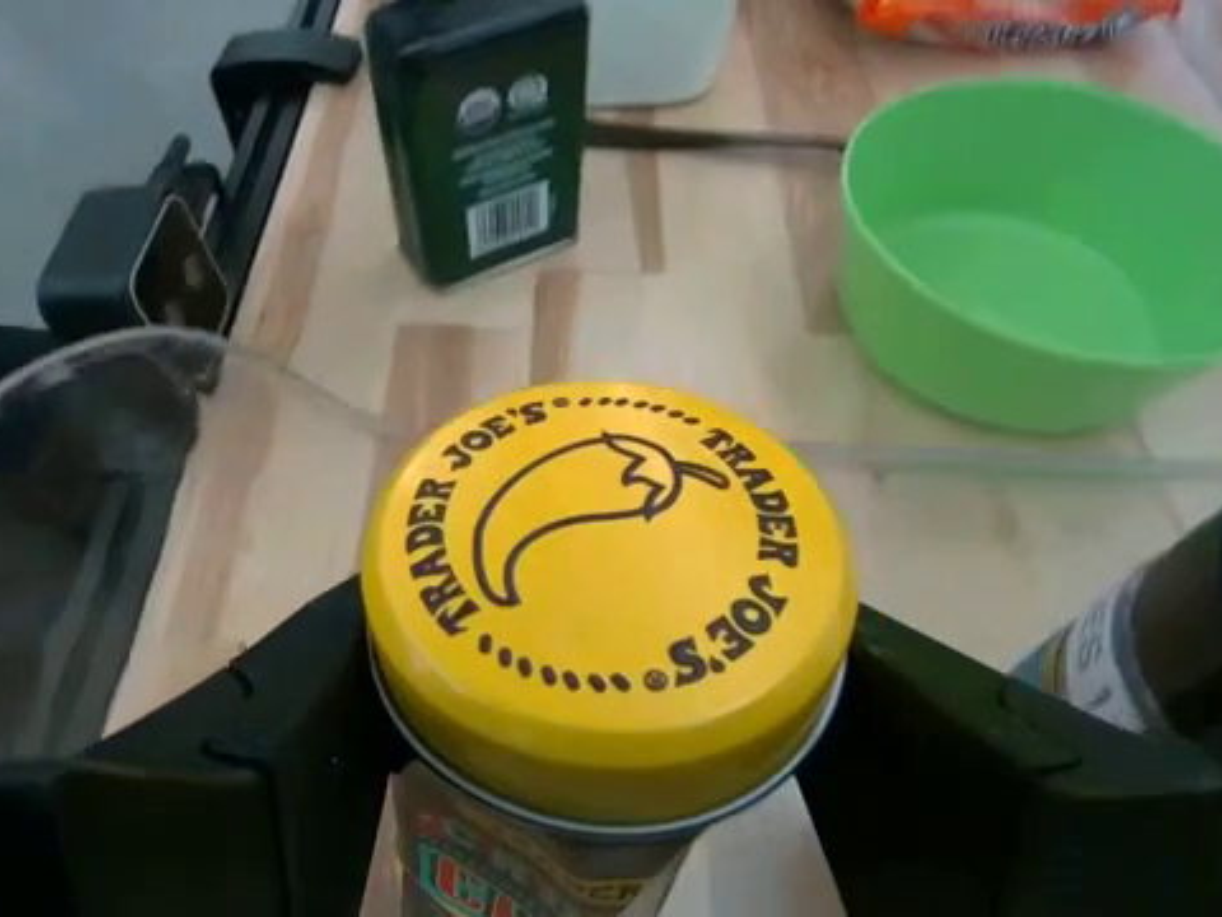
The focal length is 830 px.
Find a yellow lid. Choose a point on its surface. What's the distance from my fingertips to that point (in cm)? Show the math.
Where the fingertips would meet: pixel (591, 605), depth ~ 10.9 cm
Yellow lid: pixel (609, 597), depth ~ 7.4 cm
Forward = object depth - fingertip depth = 7.4 - 10.9 = -3.5 cm
Right of the fingertips ~ -0.2 cm
Down from the fingertips ~ -0.7 cm
Total distance = sqrt(forward**2 + right**2 + down**2) = sqrt((-3.5)**2 + (-0.2)**2 + (-0.7)**2) = 3.6 cm
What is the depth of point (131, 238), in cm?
21.6
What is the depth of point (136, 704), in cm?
20.1
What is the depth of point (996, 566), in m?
0.22
